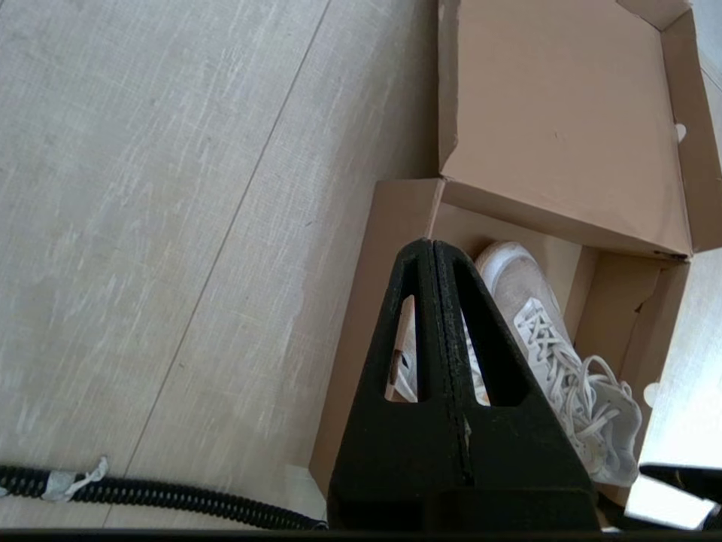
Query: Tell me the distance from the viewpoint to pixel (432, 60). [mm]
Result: 493 millimetres
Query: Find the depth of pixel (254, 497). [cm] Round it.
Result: 49 centimetres
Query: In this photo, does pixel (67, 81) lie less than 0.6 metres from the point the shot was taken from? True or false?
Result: true
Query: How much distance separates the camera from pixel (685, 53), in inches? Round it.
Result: 21 inches
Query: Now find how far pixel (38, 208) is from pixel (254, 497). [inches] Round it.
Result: 13 inches
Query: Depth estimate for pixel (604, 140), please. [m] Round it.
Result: 0.48 metres
